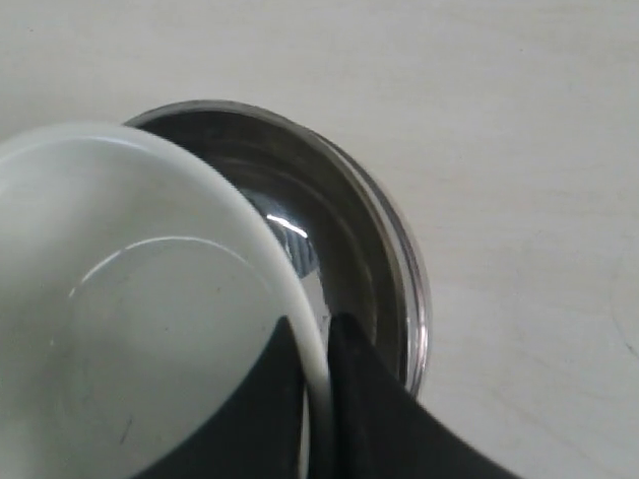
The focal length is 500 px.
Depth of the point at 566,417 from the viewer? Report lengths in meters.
Approximately 0.190 m

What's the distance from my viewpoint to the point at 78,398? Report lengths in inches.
Approximately 5.8 in

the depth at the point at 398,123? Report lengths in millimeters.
Approximately 217 mm

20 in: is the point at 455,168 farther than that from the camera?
No

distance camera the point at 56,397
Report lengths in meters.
Approximately 0.145 m

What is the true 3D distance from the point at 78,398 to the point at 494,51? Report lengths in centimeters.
Approximately 19.5 cm

